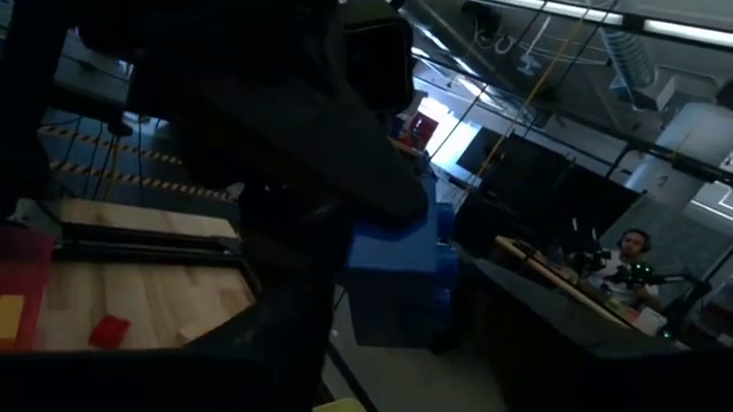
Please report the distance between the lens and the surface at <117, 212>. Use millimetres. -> about 676mm
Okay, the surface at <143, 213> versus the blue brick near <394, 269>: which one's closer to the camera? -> the blue brick near <394, 269>
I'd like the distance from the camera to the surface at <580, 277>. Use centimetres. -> about 291.9cm
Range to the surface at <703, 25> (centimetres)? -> about 287.0cm
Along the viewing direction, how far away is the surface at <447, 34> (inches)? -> about 193.5in
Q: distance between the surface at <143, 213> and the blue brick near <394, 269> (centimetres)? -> about 76.6cm
